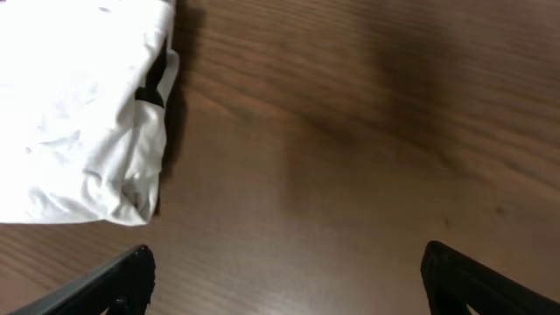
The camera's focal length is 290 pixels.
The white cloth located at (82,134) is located 0.160 meters from the end effector's fingertips.
